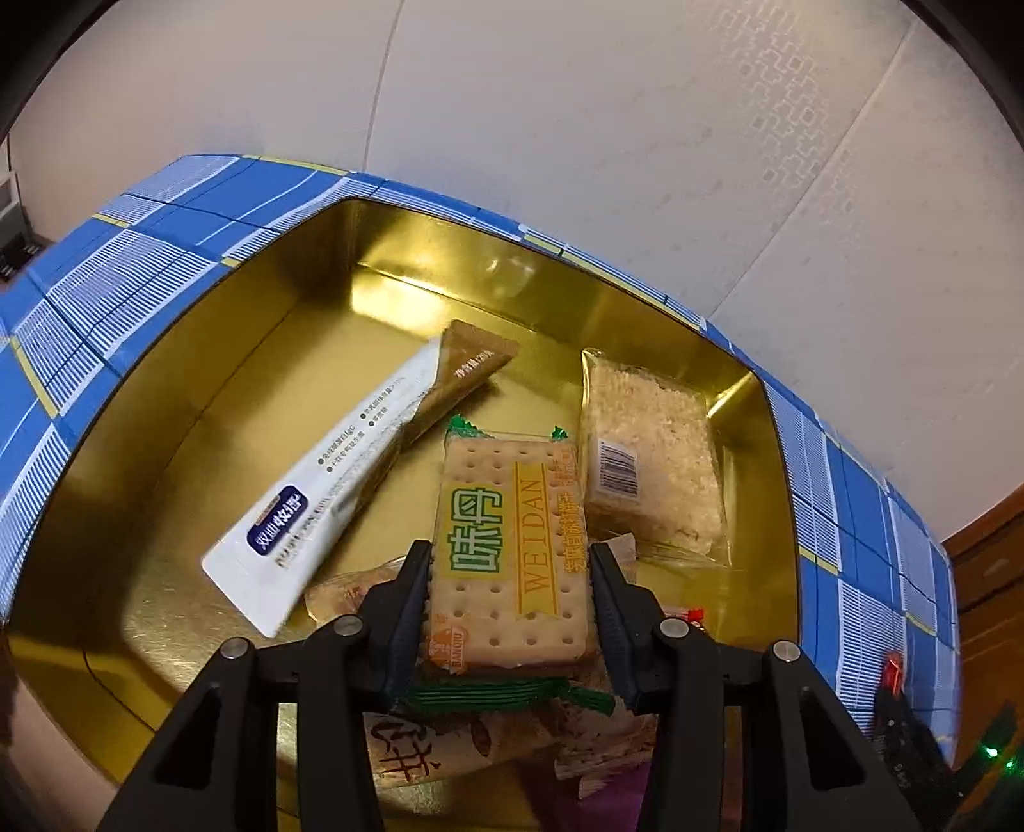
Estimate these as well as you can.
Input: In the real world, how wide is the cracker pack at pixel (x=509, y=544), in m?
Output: Looks like 0.042m.
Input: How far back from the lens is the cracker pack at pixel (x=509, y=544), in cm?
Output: The camera is 10.5cm from the cracker pack at pixel (x=509, y=544).
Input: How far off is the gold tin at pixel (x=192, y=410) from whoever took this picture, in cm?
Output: Somewhere near 13.3cm.
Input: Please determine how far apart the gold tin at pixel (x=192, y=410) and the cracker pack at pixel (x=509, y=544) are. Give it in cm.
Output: approx 15.0cm
